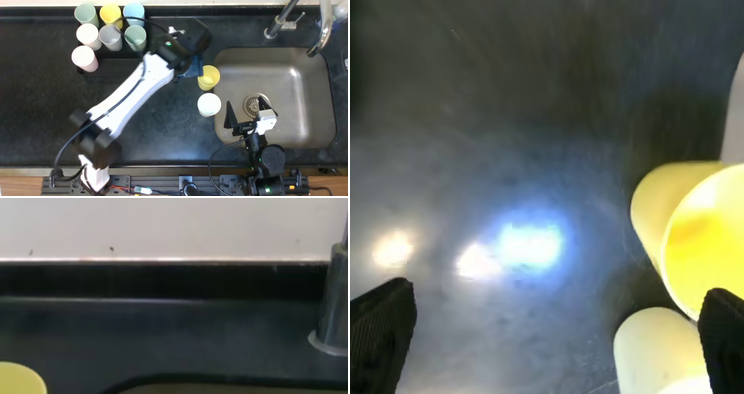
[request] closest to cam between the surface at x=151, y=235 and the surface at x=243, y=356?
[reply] the surface at x=243, y=356
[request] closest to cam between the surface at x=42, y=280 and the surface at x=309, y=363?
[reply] the surface at x=309, y=363
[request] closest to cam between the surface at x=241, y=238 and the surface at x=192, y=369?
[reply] the surface at x=192, y=369
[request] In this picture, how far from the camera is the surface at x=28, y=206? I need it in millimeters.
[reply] about 494 millimetres
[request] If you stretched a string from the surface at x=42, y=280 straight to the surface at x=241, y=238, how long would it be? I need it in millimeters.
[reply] about 236 millimetres
